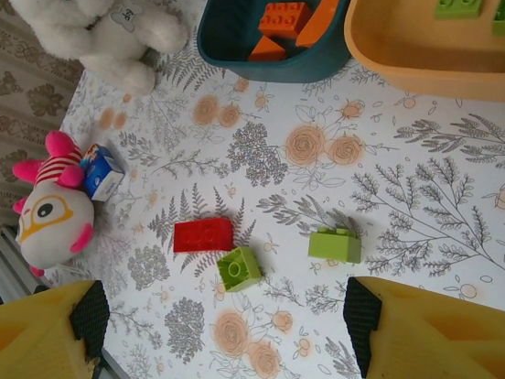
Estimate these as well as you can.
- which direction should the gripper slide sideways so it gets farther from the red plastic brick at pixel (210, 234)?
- right
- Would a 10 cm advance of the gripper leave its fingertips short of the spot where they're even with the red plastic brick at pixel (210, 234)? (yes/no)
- yes
